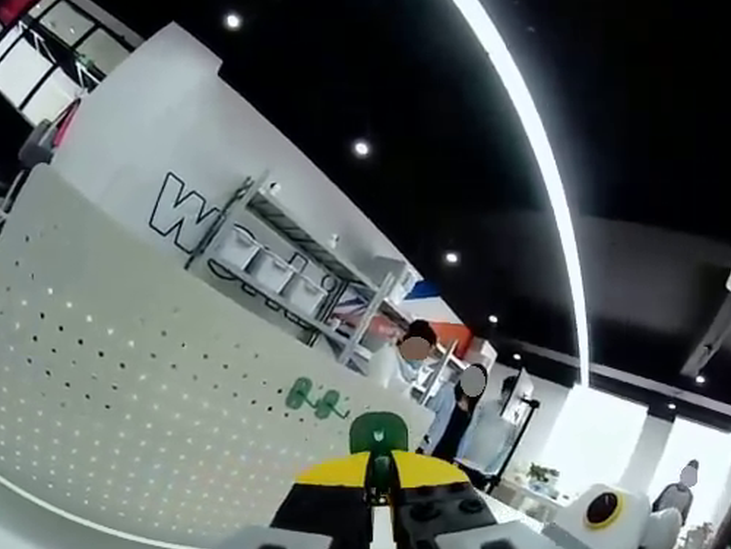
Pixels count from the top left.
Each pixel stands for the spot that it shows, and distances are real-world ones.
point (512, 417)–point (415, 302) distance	2.39m.
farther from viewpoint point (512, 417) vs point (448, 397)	Point (448, 397).
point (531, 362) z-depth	5.03m.
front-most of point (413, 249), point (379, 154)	Point (379, 154).
